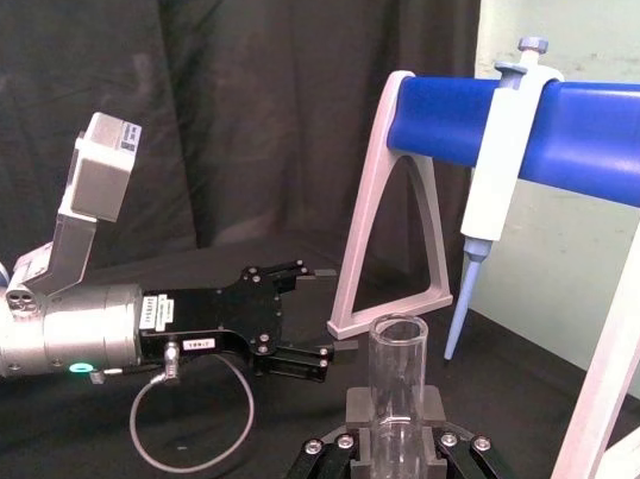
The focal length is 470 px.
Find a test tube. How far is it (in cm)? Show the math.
Location: (396, 327)
Opposite edges: (374, 405), (423, 406)
Span in the image = sqrt((423 - 374)**2 + (406 - 405)**2) = 49 px
Real span ~ 1.5 cm
Depth = focal length * real span / span in the image = 470 * 1.5 / 49 = 14.4 cm
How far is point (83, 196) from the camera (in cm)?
23.2
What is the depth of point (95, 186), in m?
0.230
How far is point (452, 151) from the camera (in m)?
0.395
